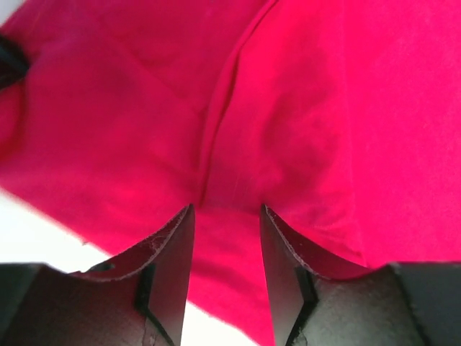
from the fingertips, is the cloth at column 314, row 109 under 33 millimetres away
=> no
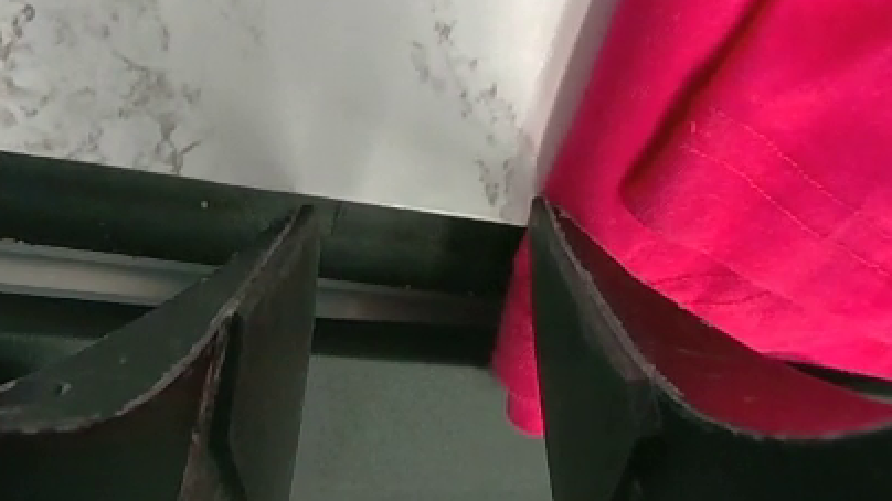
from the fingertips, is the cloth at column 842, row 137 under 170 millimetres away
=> yes
